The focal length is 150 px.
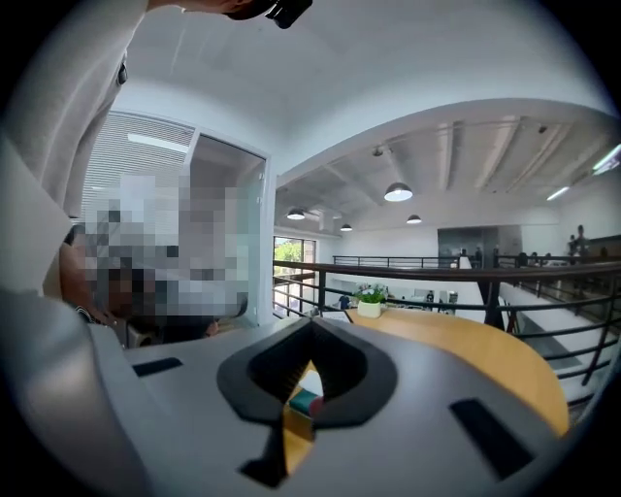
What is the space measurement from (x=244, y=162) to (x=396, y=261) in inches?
217.30

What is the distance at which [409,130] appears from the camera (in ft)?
2.679

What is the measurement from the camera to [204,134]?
1029mm

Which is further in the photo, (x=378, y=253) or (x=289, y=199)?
(x=378, y=253)

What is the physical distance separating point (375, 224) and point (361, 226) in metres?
0.623

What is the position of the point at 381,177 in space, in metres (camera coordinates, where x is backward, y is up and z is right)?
(-3.753, 2.039, 2.042)

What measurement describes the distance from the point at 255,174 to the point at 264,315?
1647 millimetres

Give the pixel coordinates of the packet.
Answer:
(305,400)

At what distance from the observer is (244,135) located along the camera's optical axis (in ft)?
4.427

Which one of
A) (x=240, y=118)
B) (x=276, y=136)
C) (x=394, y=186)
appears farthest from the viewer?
(x=394, y=186)

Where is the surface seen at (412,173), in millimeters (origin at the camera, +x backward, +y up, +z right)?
(-3376, 2098, 2866)

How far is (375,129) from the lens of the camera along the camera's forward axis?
89.6 cm

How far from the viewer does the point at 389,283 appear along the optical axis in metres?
5.237

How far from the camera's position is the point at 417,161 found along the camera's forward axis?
290.4 centimetres

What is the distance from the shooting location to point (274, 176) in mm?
1642

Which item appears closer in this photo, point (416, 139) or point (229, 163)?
point (229, 163)

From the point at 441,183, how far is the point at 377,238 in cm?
301.5

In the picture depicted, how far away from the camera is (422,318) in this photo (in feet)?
1.892
